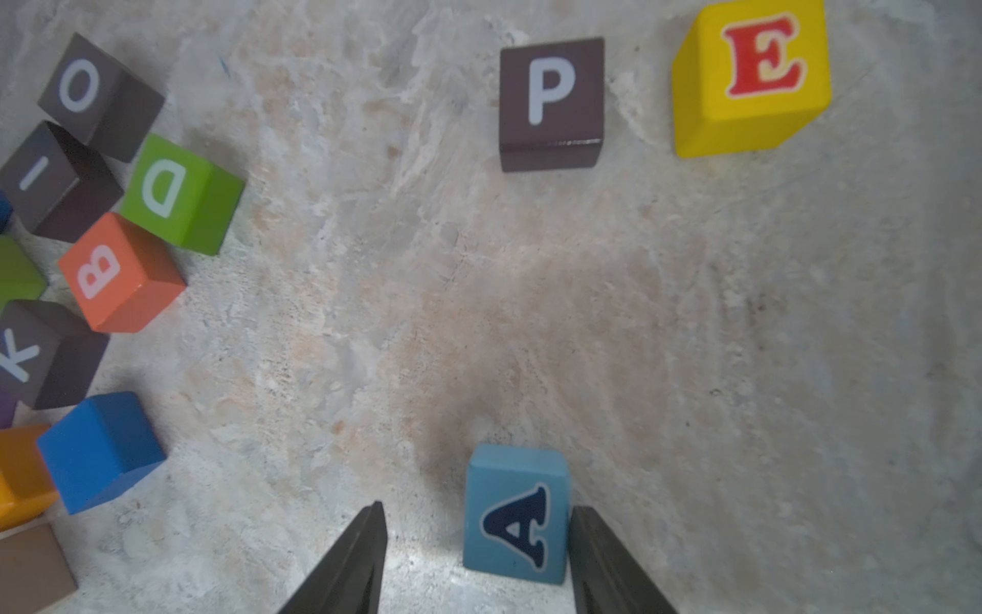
If the gripper moves 11 cm in the direction it points, is it still short of the block at (550, 116), or not?
No.

Which direction and how far sideways to align the fingertips with the block at (550, 116)? In cm, please. Answer in a sentence.
I'd say 2 cm to the right.

Per the end effector's camera, does it need to go up or down to point at the block at (550, 116)? Tell me briefly.
Needs to go up.

